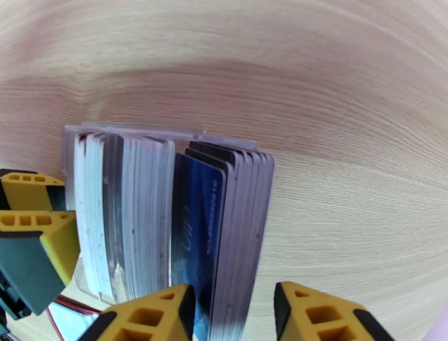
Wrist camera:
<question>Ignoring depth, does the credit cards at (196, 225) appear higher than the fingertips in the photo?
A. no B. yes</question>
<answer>B</answer>
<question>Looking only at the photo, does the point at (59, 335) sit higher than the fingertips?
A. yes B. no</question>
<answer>B</answer>
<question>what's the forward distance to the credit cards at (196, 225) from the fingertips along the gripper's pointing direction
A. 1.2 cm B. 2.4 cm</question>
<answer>A</answer>
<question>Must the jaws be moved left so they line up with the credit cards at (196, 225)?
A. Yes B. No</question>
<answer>A</answer>
